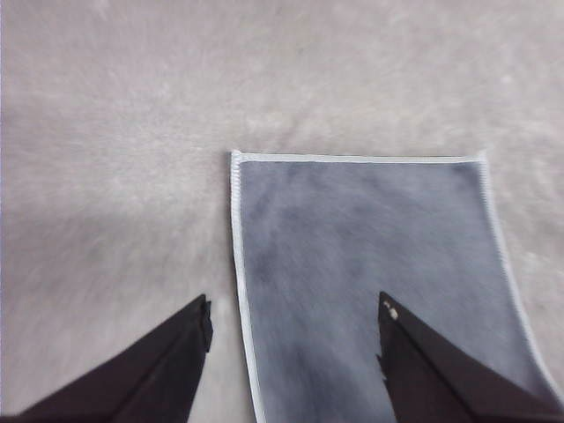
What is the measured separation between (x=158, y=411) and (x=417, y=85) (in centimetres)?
39.6

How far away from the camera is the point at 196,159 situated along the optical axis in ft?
0.929

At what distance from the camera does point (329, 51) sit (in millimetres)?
374

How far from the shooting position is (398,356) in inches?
4.03

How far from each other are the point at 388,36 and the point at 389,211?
0.199 meters

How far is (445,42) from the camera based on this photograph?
0.452m

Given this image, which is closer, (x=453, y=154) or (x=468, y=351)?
(x=468, y=351)

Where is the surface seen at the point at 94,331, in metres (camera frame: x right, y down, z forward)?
(-0.110, 0.067, 0.223)

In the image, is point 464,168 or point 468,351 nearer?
point 468,351

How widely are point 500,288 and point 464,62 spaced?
0.256 meters

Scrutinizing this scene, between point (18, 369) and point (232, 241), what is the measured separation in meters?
0.134

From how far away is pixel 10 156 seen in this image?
23.7 centimetres

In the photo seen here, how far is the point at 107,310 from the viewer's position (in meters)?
0.230

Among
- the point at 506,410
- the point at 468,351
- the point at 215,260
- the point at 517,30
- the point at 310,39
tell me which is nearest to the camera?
the point at 506,410

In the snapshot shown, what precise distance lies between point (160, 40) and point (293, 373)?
0.846 ft

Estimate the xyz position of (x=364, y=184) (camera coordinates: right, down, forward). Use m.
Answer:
(0.060, -0.022, 0.336)

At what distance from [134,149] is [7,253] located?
3.74 inches

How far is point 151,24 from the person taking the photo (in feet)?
1.008

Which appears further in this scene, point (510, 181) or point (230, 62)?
point (510, 181)

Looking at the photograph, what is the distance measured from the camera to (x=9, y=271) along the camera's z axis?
0.217m

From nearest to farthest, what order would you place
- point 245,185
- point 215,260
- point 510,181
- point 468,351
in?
point 215,260, point 245,185, point 468,351, point 510,181

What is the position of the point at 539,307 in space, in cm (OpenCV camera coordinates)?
(22.6, 8.8, 37.0)

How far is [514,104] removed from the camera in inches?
18.30
